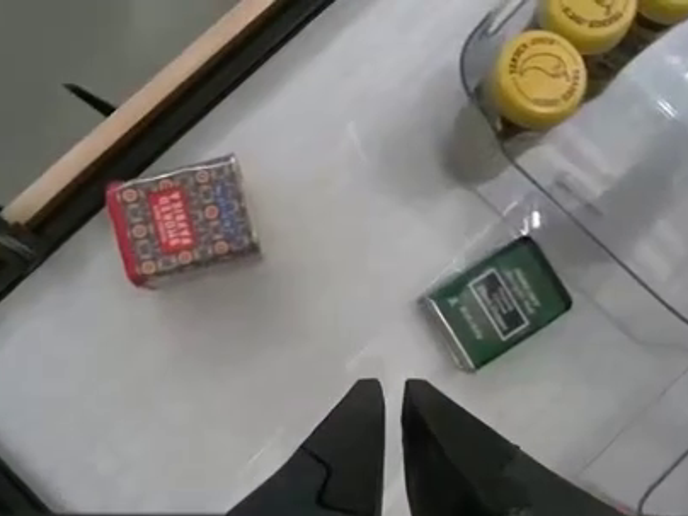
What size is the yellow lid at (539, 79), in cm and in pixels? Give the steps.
True size ~ 4.9 cm
Opposite edges: (523, 127), (554, 35)
Apparent size = sqrt((554 - 523)**2 + (127 - 35)**2) = 97 px
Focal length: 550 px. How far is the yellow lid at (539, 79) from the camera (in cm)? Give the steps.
Distance from the camera = focal length * true size / apparent size = 550 * 4.9 / 97 = 27.8 cm
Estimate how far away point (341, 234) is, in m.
0.39
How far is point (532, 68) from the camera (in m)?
0.28
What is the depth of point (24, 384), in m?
0.36
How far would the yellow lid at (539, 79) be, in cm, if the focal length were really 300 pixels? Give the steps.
Distance from the camera = focal length * true size / apparent size = 300 * 4.9 / 97 = 15.2 cm
